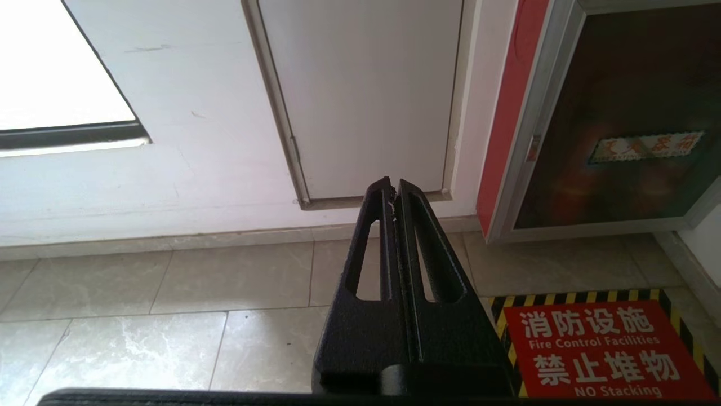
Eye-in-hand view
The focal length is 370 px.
How far does the camera sit from the point at (530, 348), in cm? Answer in JSON.
=> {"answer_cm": 117.8}
Tell me the distance from the viewpoint to the red floor sign @ (596, 349). (Unit: cm) Answer in JSON.
=> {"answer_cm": 115.4}
What's nearer the camera in this picture, the point at (623, 181) or the point at (462, 220)? Answer in JSON.
=> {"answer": "point at (623, 181)"}
What is the direct line distance between the point at (623, 181) and the red floor sign @ (596, 349), in cm? Answer in JSON.
=> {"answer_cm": 53.6}
Tell me which of the point at (394, 20) and the point at (310, 122) sits nearer to the lens. Answer in JSON.
=> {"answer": "point at (394, 20)"}
how far between the point at (530, 348) and the point at (310, 122)
(Unit: cm) Answer in JSON.
=> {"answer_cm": 101.2}
